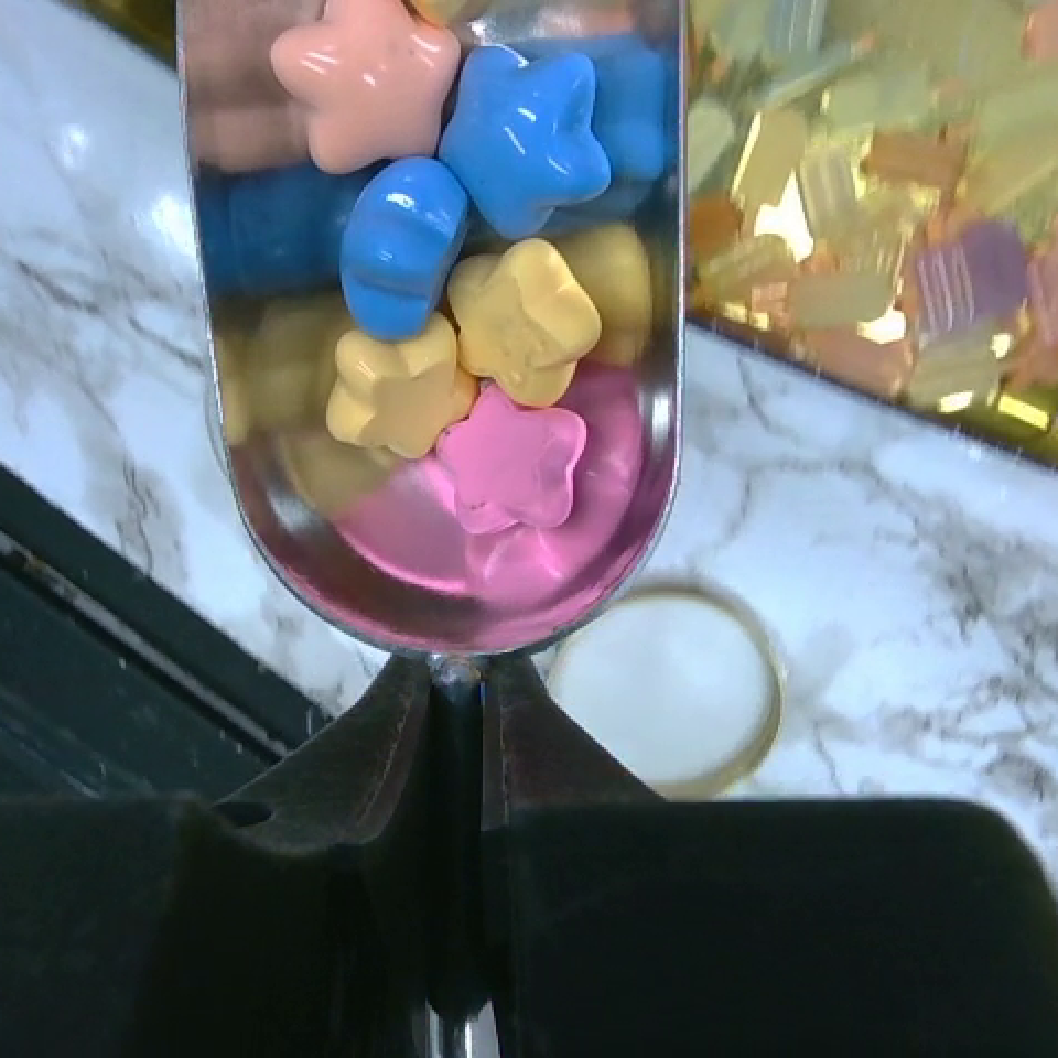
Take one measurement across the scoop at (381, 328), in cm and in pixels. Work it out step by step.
Real size ≈ 6.2 cm
Endpoints: (210, 328), (682, 328)
Size in the image = 682 - 210 = 472 px
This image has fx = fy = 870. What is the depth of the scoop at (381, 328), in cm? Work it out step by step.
Distance = focal length · real size / size in the image = 870 · 6.2 / 472 = 11.4 cm
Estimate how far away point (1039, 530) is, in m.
0.29
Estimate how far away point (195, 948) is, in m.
0.03
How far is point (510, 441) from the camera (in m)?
0.12
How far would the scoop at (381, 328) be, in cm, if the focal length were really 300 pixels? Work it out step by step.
Distance = focal length · real size / size in the image = 300 · 6.2 / 472 = 3.9 cm
